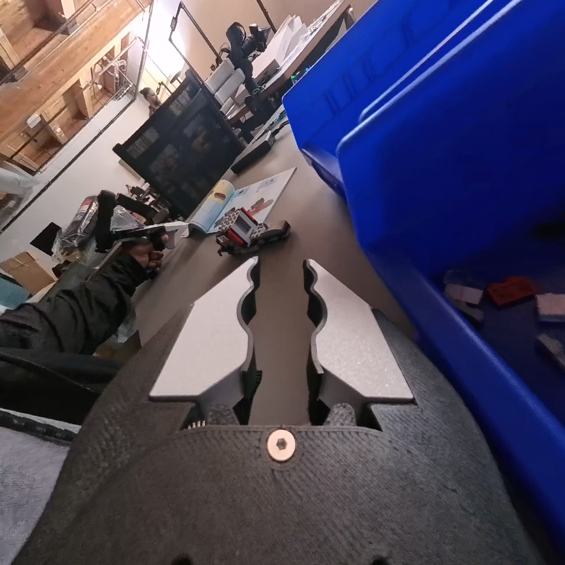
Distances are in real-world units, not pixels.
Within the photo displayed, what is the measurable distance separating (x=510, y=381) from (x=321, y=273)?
0.075m

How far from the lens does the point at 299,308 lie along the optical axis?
0.701 ft

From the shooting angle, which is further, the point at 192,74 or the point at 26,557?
the point at 192,74

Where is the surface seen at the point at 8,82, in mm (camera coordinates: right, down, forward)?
(-4454, -3252, 3856)

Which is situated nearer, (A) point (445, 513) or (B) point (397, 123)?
(A) point (445, 513)

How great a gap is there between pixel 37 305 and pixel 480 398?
2.007ft

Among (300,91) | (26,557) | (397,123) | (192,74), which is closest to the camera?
(26,557)

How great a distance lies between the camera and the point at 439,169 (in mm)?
111

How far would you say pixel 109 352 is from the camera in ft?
3.619

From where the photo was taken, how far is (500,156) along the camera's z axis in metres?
0.109

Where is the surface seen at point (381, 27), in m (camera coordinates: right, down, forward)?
(0.101, -0.261, 0.242)

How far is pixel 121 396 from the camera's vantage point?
0.204 feet

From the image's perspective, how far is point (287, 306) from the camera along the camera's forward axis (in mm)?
224

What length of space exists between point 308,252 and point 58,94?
6665mm

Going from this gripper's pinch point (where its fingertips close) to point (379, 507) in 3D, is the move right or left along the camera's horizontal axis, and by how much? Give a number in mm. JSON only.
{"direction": "right", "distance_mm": 19}

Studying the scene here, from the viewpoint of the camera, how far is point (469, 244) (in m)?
0.137

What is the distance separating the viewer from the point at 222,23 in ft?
12.958

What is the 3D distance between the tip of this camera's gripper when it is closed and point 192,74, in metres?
1.150

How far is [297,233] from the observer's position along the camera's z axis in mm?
287

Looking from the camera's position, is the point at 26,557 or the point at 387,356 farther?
the point at 387,356

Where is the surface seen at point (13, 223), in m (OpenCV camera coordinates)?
(-5.634, -1.229, 4.963)

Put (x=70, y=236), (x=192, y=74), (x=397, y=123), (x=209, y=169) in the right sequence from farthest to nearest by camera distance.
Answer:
(x=70, y=236)
(x=209, y=169)
(x=192, y=74)
(x=397, y=123)

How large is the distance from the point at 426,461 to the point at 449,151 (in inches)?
4.76

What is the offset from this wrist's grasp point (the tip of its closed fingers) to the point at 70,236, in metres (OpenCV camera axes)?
(-1.301, -0.268, 1.303)

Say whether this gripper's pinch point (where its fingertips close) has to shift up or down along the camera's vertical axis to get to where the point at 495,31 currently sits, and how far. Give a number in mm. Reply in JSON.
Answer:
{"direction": "up", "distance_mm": 73}

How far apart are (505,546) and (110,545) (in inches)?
2.64

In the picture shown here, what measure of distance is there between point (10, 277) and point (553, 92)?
7.346 m
